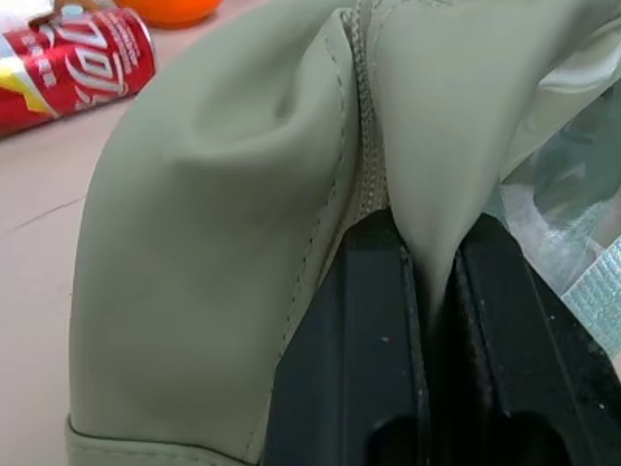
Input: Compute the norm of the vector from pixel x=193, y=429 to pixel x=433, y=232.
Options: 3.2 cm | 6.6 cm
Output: 6.6 cm
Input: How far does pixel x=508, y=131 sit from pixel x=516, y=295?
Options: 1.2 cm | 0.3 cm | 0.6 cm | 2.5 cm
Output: 2.5 cm
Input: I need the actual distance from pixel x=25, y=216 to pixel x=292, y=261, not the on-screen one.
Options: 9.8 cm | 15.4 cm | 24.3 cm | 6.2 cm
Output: 24.3 cm
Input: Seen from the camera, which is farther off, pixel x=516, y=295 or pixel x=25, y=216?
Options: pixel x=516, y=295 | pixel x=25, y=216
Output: pixel x=25, y=216
